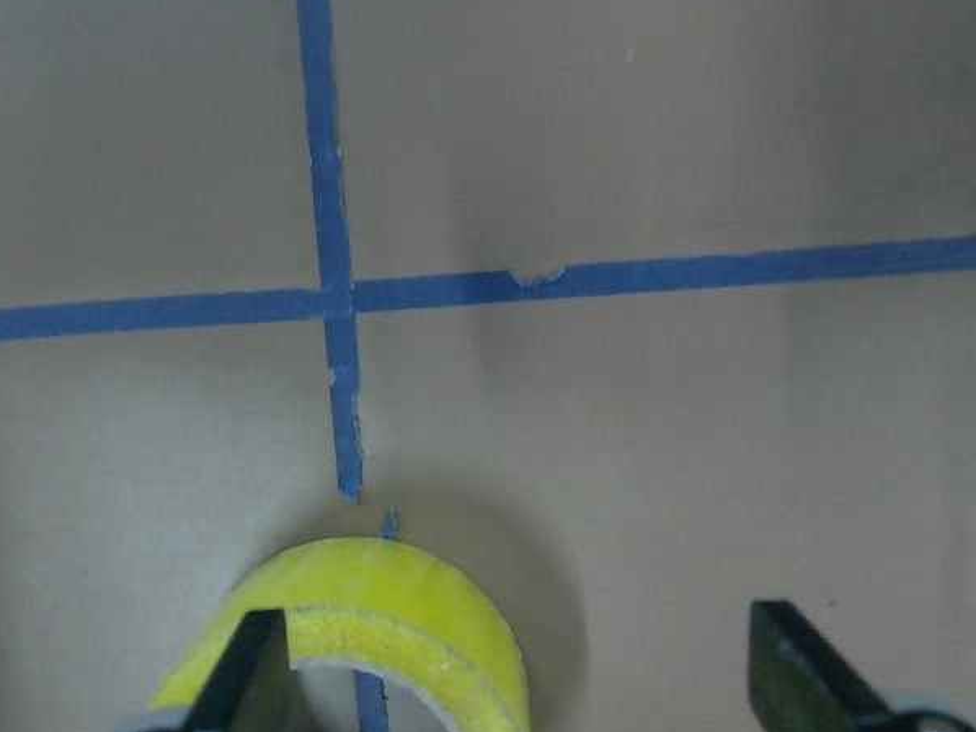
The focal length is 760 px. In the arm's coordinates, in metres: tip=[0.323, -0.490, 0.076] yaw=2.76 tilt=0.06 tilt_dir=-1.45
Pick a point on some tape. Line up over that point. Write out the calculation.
Tape: pixel (376, 605)
Where the gripper would land: (504, 517)
Error right in the picture ≈ -0.035 m
Error up in the picture ≈ -0.010 m
Picture right, in the arm's axes = (cos(yaw), sin(yaw)) = (cos(2.76), sin(2.76)) = (-0.928, 0.372)
Picture up, in the arm's axes = (-sin(yaw), cos(yaw)) = (-0.372, -0.928)
Move = error right × picture right + error up × picture up = -0.035 × (-0.928, 0.372) + (-0.010) × (-0.372, -0.928) = (0.036, -0.004) m
New position = tip + move = (0.323, -0.490) + (0.036, -0.004) = (0.359, -0.494) m
Distance to move = √(0.036² + (-0.004)²) = 0.036 m
Lined up already (within 0.02 m)? 0.036 ≥ 0.02, so no
